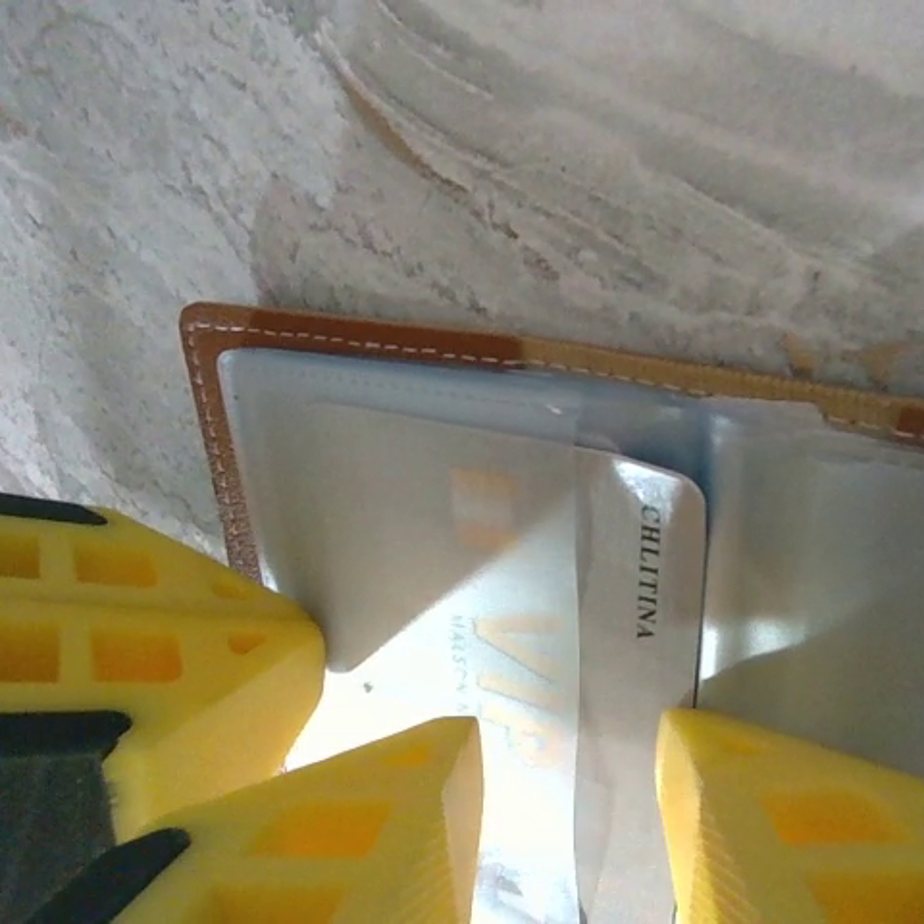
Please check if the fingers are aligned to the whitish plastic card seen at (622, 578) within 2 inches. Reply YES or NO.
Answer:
YES
